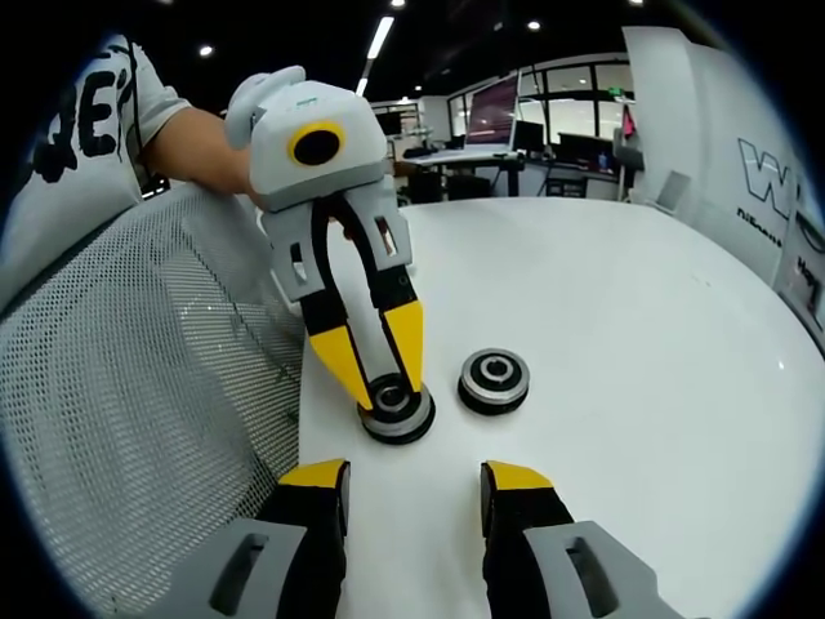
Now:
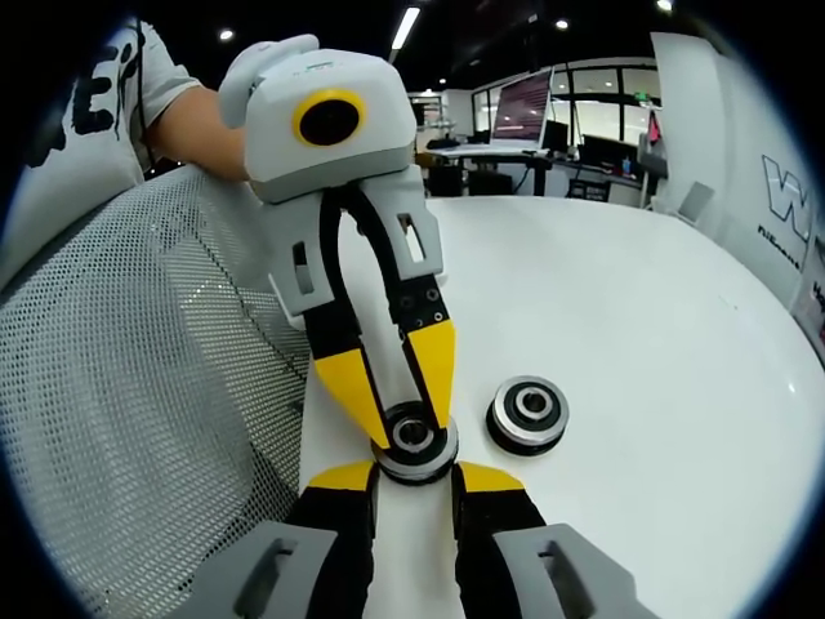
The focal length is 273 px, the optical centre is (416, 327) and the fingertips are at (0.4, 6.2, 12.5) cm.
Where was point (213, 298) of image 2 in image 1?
[209, 306]
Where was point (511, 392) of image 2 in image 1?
[476, 361]
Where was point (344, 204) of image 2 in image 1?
[332, 213]
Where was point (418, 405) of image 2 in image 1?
[397, 377]
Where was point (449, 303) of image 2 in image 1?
[416, 287]
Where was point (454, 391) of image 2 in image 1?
[425, 359]
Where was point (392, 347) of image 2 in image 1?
[375, 329]
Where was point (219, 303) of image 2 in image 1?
[215, 310]
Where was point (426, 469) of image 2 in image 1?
[404, 427]
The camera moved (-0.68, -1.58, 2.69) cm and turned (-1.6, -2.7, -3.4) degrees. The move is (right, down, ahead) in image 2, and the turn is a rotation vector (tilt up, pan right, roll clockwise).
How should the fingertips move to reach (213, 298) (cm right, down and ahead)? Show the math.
Match in image 1: (209, 306)
Lens distortion: too large to triangulate
Estimated depth ≈ 15.6 cm
Right of the camera ≈ -14.6 cm
Down from the camera ≈ -2.1 cm
From the fingertips = (right, down, depth) - fingertips = (-14.6, -2.1, 15.6) - (0.4, 6.2, 12.5) = (-15.0, -8.3, 3.1) cm
Between the fingers? no
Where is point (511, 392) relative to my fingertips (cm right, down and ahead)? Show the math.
Match in image 1: (476, 361)
Lens distortion: too large to triangulate
Estimated depth ≈ 13.6 cm
Right of the camera ≈ 5.0 cm
Down from the camera ≈ 3.5 cm
From the fingertips = (right, down, depth) - fingertips = (5.0, 3.5, 13.6) - (0.4, 6.2, 12.5) = (4.6, -2.7, 1.1) cm
Between the fingers? no
